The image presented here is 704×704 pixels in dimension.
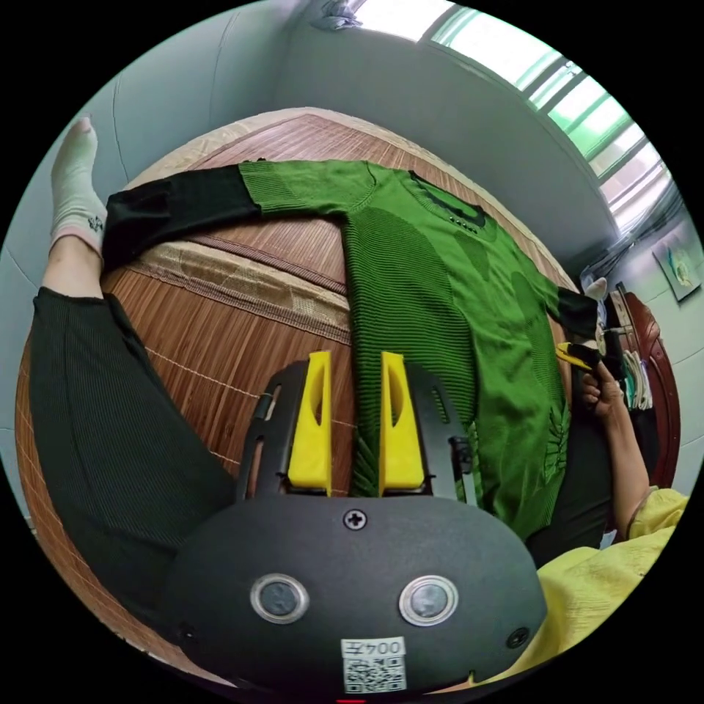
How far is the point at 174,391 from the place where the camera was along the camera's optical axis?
148 mm

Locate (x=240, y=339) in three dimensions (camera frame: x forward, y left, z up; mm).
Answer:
(175, 106, 18)

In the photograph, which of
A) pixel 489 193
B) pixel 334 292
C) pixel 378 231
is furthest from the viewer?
pixel 489 193

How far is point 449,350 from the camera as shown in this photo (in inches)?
9.04

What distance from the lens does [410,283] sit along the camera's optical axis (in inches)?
9.55

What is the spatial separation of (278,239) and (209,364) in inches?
6.21

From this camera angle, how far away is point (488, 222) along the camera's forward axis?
1.366ft

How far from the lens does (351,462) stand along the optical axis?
0.576 feet

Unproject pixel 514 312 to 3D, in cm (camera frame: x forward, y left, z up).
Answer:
(31.9, -30.4, 9.0)

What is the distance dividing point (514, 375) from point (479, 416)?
116mm

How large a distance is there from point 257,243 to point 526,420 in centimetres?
43.3

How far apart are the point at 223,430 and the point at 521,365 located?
0.418 meters

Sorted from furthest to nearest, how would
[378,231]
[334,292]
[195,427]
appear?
[378,231], [334,292], [195,427]

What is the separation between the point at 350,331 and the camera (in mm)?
205

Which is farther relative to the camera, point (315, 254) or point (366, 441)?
point (315, 254)

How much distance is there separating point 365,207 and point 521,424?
400 millimetres

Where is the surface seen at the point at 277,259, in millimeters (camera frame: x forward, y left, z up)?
(201, 84, 108)

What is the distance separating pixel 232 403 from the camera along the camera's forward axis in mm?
162

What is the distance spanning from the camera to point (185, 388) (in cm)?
15.2

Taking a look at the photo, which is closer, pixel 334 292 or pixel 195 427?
pixel 195 427

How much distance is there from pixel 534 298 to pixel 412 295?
0.413 meters

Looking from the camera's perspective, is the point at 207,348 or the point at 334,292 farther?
the point at 334,292

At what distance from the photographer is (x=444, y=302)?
249 millimetres
